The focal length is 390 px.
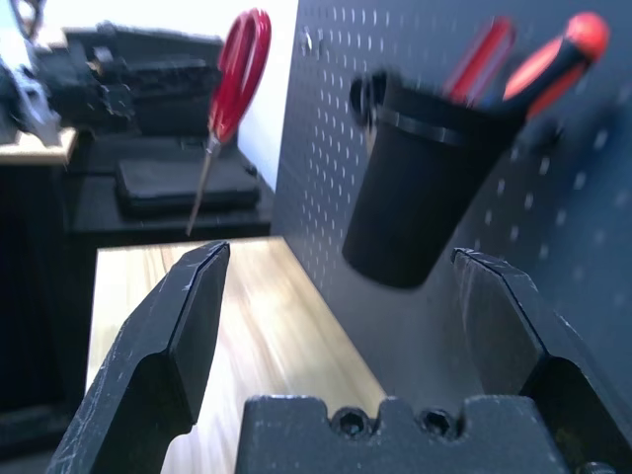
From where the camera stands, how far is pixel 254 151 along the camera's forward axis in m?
1.308

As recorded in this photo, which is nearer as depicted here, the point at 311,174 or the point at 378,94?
the point at 378,94

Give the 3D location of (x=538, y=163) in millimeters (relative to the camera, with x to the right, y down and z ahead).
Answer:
(144, -46, 246)

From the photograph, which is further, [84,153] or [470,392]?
[84,153]

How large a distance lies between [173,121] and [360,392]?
4.027ft

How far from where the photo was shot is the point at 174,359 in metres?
0.080

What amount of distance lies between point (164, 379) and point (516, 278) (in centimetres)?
8.6

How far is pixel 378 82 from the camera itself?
1.136ft

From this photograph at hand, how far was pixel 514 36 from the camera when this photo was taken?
0.255m

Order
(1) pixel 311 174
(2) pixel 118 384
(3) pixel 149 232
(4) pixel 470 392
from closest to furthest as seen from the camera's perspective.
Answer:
(2) pixel 118 384
(4) pixel 470 392
(1) pixel 311 174
(3) pixel 149 232

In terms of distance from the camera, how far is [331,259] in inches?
20.42

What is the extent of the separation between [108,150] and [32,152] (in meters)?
0.690

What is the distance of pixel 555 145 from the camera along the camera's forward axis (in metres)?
0.235

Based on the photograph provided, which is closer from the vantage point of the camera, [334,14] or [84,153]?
[334,14]

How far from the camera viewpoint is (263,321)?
0.492m

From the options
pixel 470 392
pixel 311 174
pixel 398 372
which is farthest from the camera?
pixel 311 174

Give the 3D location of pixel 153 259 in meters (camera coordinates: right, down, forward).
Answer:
(-0.228, 0.034, 0.568)

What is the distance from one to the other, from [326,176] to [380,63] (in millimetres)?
165

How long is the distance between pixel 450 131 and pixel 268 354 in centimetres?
33.5

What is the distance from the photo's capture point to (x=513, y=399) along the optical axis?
0.204 feet

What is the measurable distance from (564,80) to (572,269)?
0.109m

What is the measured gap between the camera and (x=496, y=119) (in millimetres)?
192

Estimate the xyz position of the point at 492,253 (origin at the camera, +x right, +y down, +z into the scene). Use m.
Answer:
(0.132, 0.013, 0.282)
